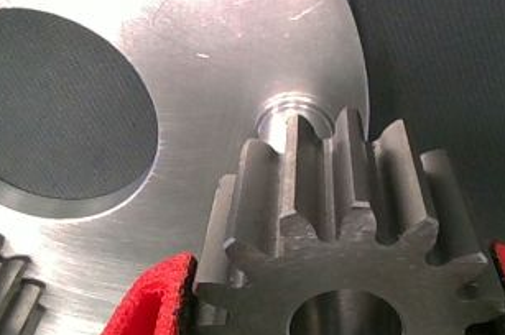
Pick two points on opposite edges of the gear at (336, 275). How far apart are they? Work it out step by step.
Real size ≈ 3.9 cm
Endpoints: (199, 333), (469, 220)
Apparent size = √((469 − 199)² + (333 − 220)²) = 293 px
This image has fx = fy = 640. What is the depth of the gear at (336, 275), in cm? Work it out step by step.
Distance from the camera = focal length × real size / apparent size = 640 × 3.9 / 293 = 8.5 cm
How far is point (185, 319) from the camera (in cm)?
8.1
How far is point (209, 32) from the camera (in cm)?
12.1
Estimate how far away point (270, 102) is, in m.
0.128
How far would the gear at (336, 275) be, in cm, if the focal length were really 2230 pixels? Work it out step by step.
Distance from the camera = focal length × real size / apparent size = 2230 × 3.9 / 293 = 29.7 cm
